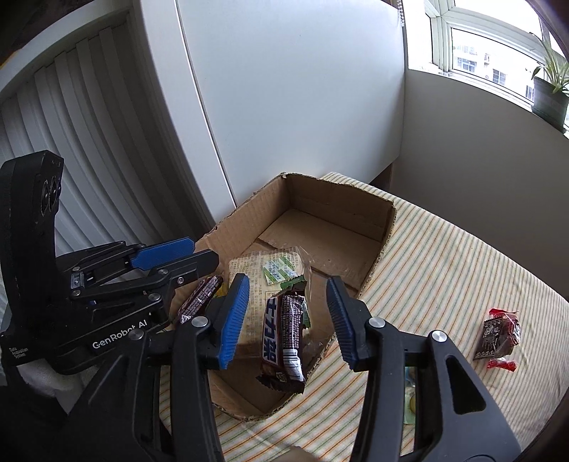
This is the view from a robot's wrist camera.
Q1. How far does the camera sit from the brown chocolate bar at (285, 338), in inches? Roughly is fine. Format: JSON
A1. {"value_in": 5}

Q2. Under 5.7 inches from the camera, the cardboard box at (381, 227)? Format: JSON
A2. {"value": false}

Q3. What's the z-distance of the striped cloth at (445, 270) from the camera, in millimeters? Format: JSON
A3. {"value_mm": 217}

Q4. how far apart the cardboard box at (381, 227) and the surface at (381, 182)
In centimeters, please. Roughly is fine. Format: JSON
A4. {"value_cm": 57}

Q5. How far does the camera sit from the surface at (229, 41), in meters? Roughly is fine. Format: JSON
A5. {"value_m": 0.18}

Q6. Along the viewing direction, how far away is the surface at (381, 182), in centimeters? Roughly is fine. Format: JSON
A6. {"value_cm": 75}

